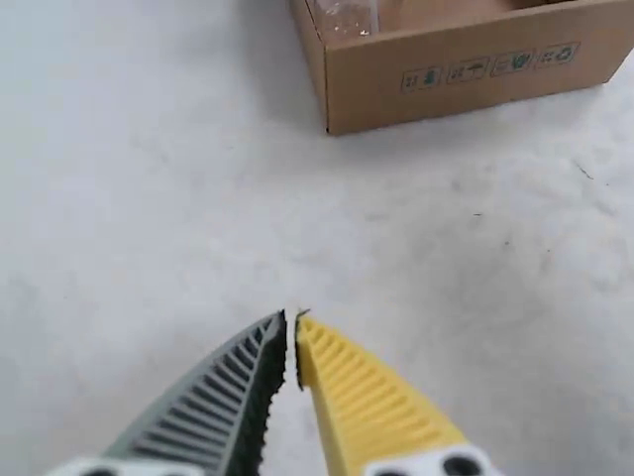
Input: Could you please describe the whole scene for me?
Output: A gripper with one yellow finger and one dark grey finger points into view from the bottom, over a pale, slightly marked surface. At the top right is part of an open brown cardboard box with printed symbols on its side, and something clear and transparent is inside it.
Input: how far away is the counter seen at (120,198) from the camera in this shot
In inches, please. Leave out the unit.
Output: 8.8
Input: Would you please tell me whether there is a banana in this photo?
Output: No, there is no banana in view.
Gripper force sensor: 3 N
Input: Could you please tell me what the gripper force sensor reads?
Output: It reads 3 N.
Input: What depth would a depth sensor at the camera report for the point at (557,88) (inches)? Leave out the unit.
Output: 9.4
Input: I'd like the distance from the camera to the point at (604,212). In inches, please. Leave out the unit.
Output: 8.1
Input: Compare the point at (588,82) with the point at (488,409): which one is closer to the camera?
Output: point at (488,409)
